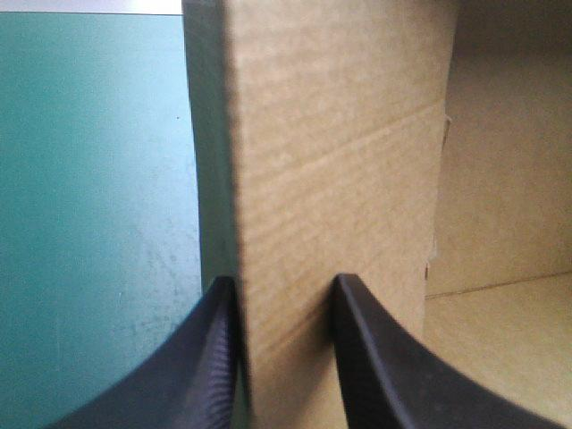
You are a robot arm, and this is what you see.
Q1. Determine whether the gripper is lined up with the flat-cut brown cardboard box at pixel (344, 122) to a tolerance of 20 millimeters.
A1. No.

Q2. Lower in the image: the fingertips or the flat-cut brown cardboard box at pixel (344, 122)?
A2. The fingertips.

